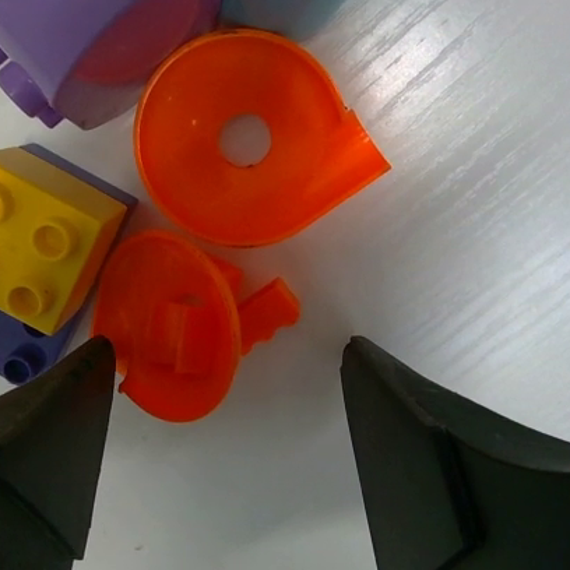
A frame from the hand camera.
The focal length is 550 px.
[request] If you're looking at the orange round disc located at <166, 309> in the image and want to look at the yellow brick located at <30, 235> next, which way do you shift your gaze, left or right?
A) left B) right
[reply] A
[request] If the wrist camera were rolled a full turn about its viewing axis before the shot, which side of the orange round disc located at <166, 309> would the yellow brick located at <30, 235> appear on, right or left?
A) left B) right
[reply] A
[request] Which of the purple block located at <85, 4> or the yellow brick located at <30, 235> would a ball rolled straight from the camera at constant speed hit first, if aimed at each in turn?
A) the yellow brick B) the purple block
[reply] B
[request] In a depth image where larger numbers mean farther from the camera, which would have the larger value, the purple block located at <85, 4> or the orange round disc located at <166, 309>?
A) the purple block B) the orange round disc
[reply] B
